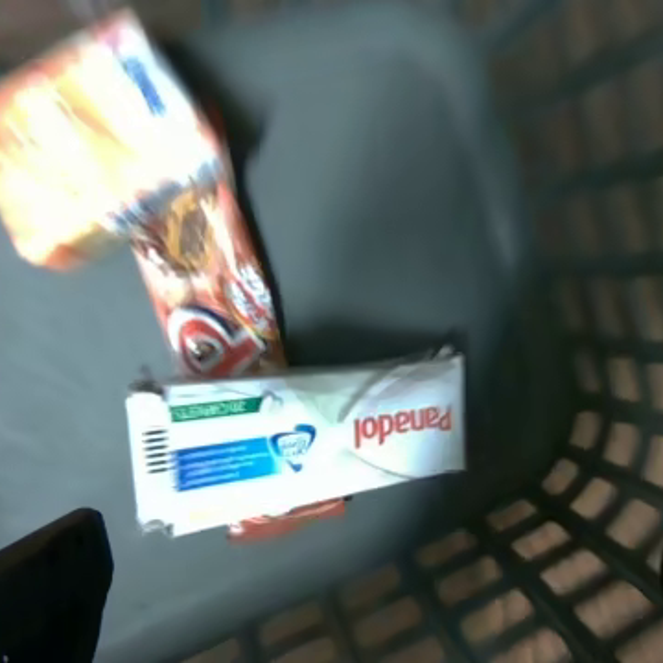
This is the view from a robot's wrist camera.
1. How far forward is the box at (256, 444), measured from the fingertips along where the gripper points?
Looks like 96 mm.
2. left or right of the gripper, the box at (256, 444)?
left
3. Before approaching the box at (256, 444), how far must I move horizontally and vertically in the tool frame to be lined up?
Move 42 mm to the left and 53 mm down.
